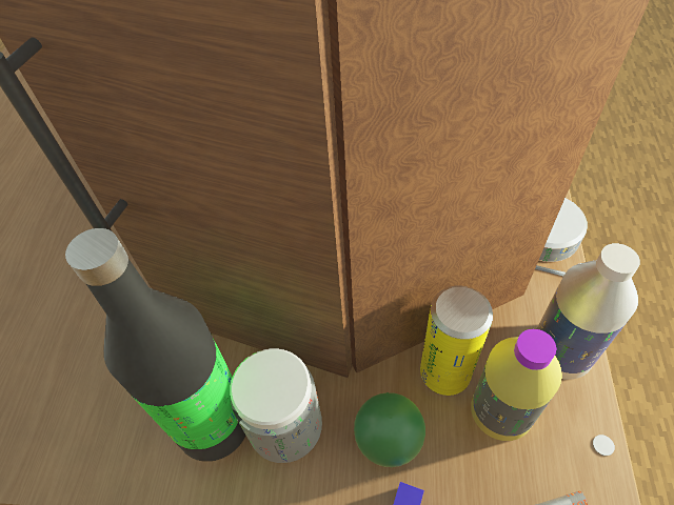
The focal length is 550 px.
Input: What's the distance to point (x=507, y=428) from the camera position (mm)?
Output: The camera is 510 millimeters from point (x=507, y=428).
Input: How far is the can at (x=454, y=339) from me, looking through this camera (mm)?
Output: 465 millimeters or so.
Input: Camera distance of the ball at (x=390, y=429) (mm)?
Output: Around 484 millimeters.
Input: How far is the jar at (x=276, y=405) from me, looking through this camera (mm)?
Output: About 458 millimeters from the camera.
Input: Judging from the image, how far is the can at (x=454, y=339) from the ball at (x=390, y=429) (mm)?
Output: About 100 millimeters apart.
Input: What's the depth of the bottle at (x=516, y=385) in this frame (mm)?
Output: That's 454 millimeters.
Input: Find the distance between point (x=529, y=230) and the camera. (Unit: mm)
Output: I'd say 515 millimeters.
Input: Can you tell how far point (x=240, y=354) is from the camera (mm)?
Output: Roughly 607 millimeters.
